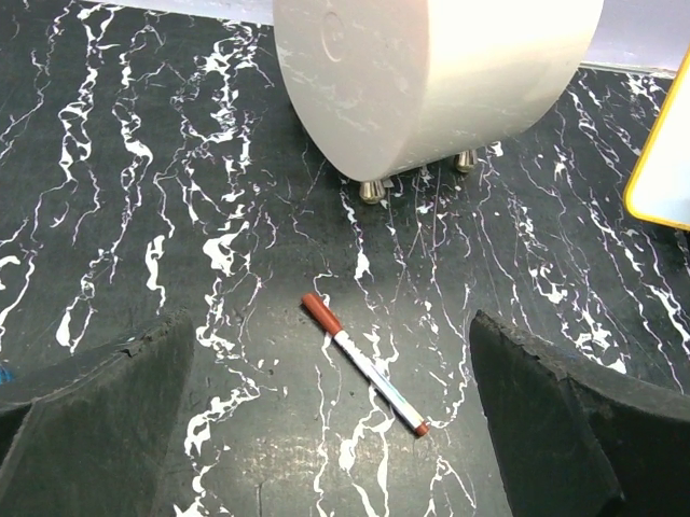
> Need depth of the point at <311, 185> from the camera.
approximately 45.9 centimeters
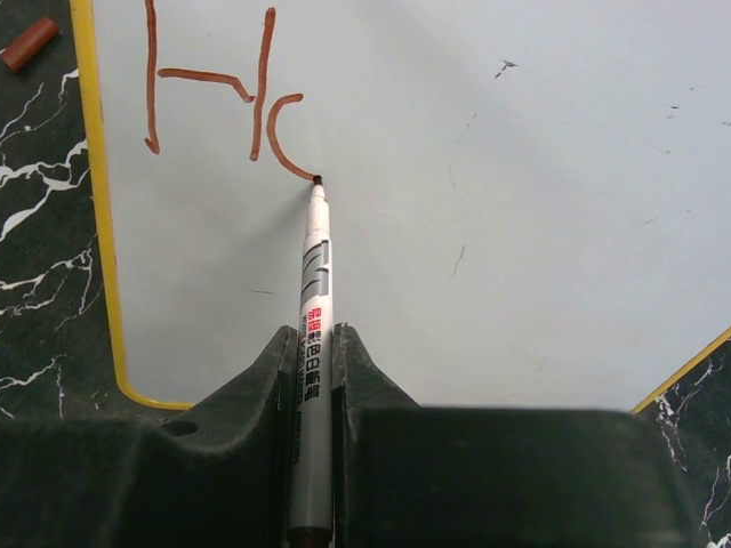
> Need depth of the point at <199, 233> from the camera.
approximately 20.7 centimeters
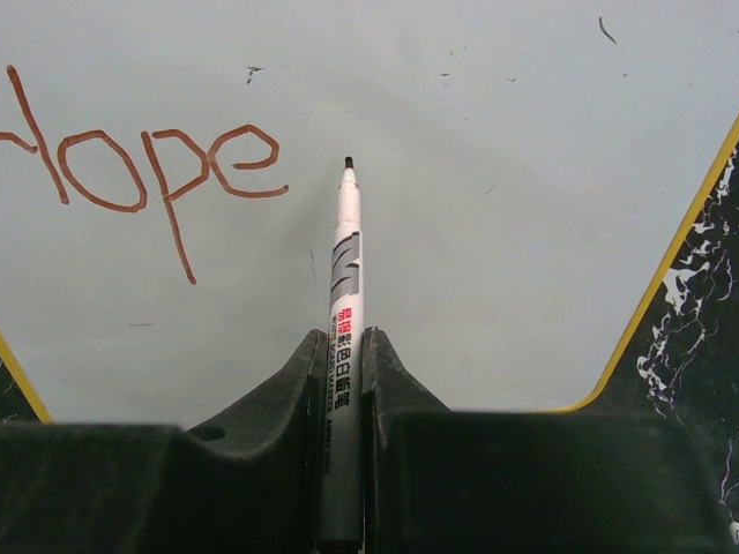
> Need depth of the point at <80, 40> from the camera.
approximately 17.0 centimeters
